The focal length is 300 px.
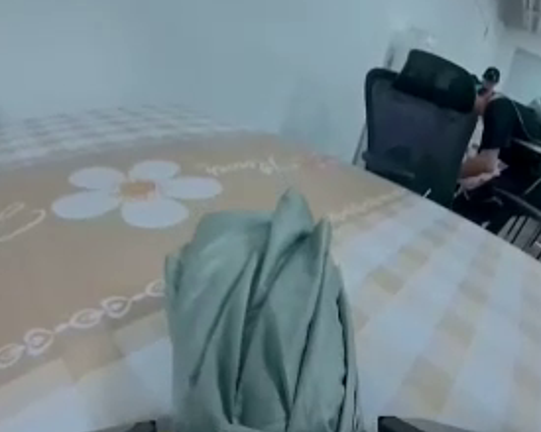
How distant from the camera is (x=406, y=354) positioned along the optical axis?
171 millimetres

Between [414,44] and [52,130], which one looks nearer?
[52,130]

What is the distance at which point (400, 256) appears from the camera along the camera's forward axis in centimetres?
28.4

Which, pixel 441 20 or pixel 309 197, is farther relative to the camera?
pixel 441 20

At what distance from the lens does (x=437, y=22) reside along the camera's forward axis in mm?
1940

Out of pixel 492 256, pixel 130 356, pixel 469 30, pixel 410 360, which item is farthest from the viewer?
pixel 469 30

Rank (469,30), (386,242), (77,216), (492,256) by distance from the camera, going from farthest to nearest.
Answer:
(469,30) → (492,256) → (386,242) → (77,216)

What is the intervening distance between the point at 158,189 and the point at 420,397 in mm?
303

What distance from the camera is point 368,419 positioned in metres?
0.126

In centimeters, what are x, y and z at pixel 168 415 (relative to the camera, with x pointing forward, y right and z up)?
(11.3, -4.8, -9.0)

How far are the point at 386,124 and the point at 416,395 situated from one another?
1.122 metres

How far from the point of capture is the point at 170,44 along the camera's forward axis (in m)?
0.821

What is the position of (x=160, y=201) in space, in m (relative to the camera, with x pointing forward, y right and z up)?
(0.292, -0.110, 0.017)

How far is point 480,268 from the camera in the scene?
304 mm

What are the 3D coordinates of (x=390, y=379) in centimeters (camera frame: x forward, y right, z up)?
(15.1, 7.2, -9.6)

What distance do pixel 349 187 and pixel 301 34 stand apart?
3.280 ft

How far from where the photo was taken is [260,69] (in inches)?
43.09

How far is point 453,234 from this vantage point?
0.371 meters

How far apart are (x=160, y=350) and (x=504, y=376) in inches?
9.44

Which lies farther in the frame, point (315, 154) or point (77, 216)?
point (315, 154)

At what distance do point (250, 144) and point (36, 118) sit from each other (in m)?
0.466

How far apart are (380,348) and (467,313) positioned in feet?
0.370

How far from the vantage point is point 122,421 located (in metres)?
0.105
